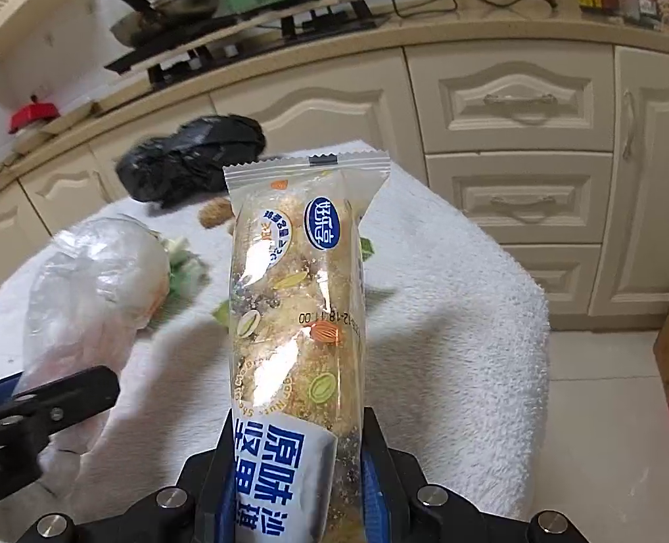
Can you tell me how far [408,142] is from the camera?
29.08 inches

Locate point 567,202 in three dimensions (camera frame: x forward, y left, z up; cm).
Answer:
(73.1, -48.2, 15.3)

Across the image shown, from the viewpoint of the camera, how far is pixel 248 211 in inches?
4.60

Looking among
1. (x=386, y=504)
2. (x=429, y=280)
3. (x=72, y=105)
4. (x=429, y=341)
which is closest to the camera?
(x=386, y=504)

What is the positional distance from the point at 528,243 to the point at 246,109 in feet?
2.135

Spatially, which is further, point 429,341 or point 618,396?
point 618,396

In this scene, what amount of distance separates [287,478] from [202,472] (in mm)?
21

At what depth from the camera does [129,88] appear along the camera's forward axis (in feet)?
4.097

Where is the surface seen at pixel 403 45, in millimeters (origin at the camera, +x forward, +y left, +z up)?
(619, -125, 394)

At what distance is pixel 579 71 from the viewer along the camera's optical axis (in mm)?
560

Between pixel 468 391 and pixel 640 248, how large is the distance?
0.890 metres

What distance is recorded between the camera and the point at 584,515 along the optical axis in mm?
604

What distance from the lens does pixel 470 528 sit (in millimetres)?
63

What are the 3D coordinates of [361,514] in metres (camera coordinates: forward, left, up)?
(0.090, -0.008, -0.061)

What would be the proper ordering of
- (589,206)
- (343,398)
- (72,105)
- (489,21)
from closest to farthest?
1. (343,398)
2. (489,21)
3. (589,206)
4. (72,105)

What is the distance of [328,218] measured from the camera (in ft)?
0.372

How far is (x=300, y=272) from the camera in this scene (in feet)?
0.350

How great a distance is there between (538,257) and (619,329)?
0.369 metres

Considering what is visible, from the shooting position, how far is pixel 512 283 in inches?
7.31

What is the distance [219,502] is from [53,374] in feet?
0.293

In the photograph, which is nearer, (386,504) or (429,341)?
(386,504)

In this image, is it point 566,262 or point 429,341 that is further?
point 566,262

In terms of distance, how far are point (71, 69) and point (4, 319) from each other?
149.4cm
